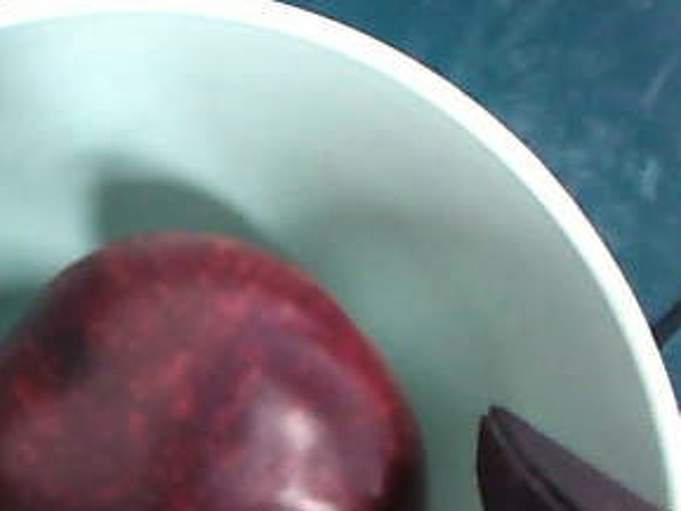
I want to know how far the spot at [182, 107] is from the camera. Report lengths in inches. 5.7 in.
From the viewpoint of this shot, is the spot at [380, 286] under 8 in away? Yes.
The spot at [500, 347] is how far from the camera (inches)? 5.7 in.
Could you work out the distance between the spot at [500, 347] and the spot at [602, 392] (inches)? 0.7 in.
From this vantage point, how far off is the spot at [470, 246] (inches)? 5.5 in.
